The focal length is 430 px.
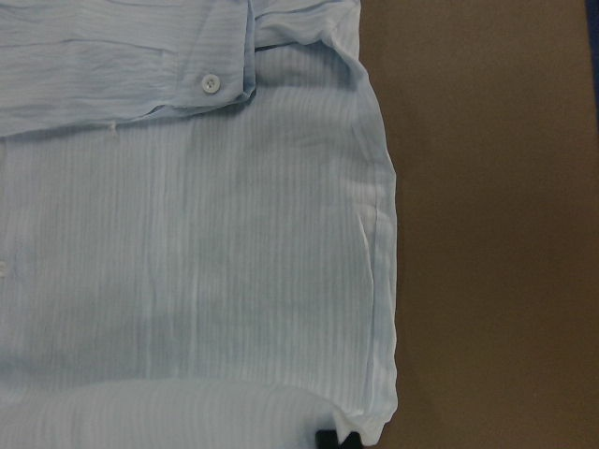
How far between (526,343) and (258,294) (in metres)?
0.162

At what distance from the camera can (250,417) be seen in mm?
191

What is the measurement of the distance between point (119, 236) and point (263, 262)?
0.107 m

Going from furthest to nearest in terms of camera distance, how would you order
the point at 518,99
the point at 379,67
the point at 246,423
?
1. the point at 379,67
2. the point at 518,99
3. the point at 246,423

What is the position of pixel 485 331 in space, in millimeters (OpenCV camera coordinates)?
(108, 63, 253)

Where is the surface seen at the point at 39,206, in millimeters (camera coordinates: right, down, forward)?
(-194, -13, 321)

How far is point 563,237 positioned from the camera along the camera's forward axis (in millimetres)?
247

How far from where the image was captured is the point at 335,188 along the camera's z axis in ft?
0.903

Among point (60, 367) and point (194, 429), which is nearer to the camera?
point (194, 429)

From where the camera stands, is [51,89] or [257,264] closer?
[257,264]

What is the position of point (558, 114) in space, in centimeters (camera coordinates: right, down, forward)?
(15.0, -6.3, 25.2)

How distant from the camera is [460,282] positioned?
257 mm

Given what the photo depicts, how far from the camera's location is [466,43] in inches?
10.47

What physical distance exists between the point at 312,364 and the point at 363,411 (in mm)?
41

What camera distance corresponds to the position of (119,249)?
306mm

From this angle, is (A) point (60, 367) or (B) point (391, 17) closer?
(B) point (391, 17)

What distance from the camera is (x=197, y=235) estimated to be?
0.293 meters

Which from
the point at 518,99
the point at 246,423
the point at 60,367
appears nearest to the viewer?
the point at 246,423

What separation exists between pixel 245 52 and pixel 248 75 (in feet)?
0.051

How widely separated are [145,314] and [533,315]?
9.71 inches

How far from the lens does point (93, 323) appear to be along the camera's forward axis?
0.307 metres

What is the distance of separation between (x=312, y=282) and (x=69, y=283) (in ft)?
0.584

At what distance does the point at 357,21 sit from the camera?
0.898 feet
